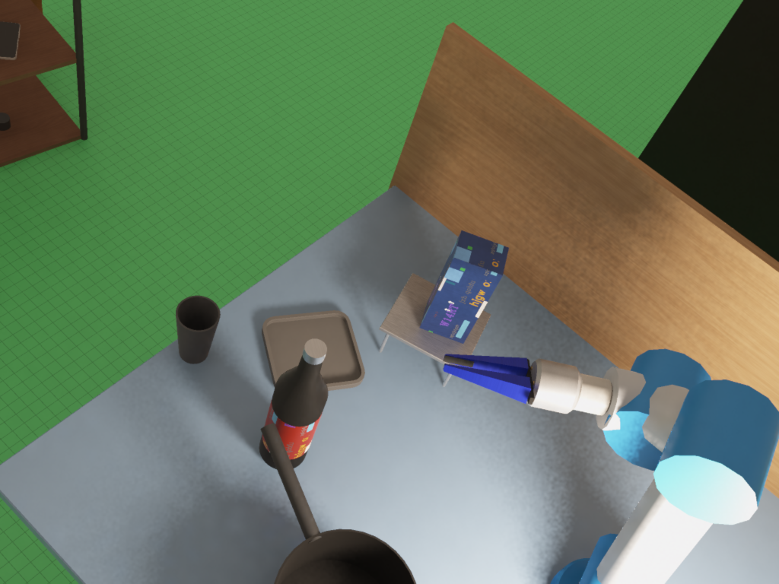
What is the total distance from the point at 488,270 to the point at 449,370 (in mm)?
258

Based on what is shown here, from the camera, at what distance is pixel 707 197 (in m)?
2.405

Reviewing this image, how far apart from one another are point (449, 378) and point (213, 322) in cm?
41.1

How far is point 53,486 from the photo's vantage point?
1.242m

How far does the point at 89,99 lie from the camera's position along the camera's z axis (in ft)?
8.990

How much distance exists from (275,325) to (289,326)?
2.5 centimetres

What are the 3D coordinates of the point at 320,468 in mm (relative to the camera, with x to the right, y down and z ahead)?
(-109, 278, 1359)

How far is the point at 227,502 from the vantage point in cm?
129.0

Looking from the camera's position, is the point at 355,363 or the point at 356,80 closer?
the point at 355,363

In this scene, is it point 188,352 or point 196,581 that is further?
point 188,352

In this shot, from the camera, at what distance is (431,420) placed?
1.458 metres

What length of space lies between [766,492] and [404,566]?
745 mm

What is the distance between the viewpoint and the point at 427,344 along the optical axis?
4.750 feet

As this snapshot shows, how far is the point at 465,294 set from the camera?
1367 millimetres

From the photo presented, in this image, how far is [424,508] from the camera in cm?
136.1

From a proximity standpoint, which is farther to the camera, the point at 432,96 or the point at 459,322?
the point at 432,96

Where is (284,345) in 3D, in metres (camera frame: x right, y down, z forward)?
(-0.179, 0.092, 1.471)
